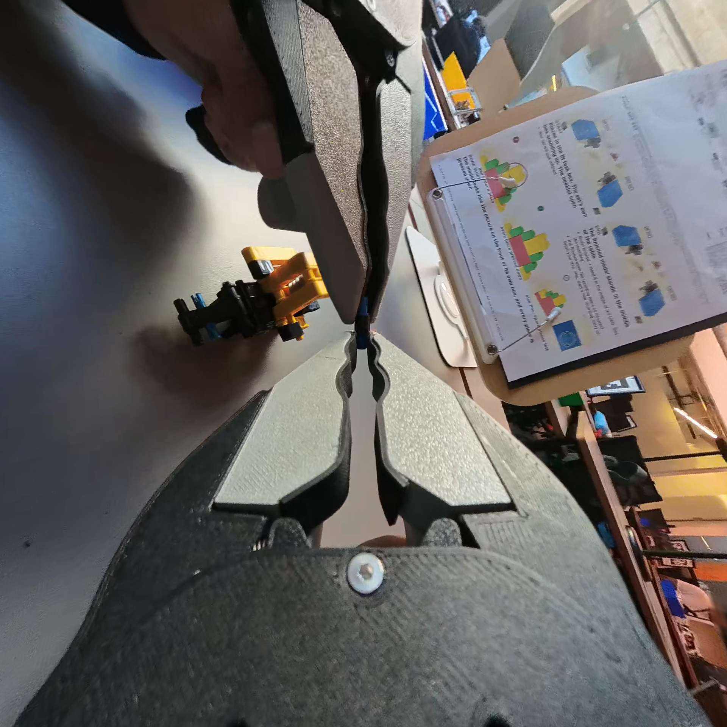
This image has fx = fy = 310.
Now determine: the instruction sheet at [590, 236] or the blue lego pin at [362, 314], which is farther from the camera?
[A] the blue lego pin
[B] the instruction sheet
B
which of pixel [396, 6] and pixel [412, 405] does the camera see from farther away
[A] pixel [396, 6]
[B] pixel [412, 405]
A
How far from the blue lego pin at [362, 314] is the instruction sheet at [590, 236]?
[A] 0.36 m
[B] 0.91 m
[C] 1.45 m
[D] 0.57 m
A
